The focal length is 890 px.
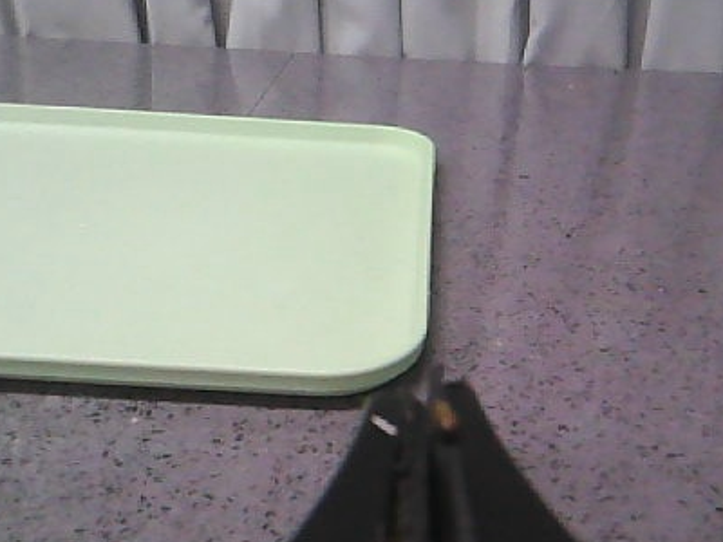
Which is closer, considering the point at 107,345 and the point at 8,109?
the point at 107,345

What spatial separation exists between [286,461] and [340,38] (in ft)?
1.78

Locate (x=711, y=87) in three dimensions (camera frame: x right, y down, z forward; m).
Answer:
(0.269, -0.141, 0.667)

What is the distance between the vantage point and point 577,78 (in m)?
0.69

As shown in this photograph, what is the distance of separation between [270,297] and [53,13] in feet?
1.69

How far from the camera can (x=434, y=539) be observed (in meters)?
0.09

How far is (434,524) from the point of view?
0.301 ft

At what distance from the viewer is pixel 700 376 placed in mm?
308

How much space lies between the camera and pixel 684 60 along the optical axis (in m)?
0.71

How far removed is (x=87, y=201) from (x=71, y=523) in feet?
0.71

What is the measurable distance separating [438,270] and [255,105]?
0.879 ft

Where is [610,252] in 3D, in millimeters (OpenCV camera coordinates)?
(112, -9, 398)

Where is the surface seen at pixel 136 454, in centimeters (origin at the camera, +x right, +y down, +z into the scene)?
(-6.5, 5.3, 26.8)

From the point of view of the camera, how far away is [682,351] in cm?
32.2

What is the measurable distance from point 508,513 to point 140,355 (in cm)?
24.5

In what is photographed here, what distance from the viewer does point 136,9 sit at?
2.485 ft

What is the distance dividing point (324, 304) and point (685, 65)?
49.4cm

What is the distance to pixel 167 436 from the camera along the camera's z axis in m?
0.28

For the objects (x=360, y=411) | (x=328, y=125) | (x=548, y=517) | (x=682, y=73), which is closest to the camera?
(x=548, y=517)

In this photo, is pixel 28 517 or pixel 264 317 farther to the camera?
pixel 264 317

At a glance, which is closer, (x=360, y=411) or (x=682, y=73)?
(x=360, y=411)

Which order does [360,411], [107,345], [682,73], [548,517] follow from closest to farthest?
[548,517] → [360,411] → [107,345] → [682,73]

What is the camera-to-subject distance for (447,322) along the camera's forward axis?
13.37 inches
